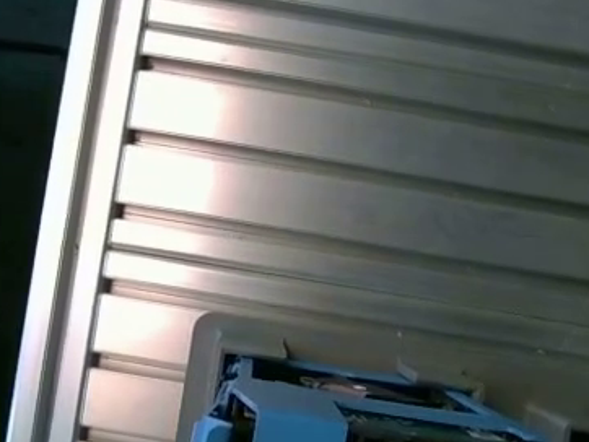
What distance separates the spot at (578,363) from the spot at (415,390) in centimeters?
10.0 centimeters
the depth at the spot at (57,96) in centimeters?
110.0 centimeters
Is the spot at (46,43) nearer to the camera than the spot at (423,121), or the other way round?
the spot at (423,121)
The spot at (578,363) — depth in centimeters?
34.0 centimeters
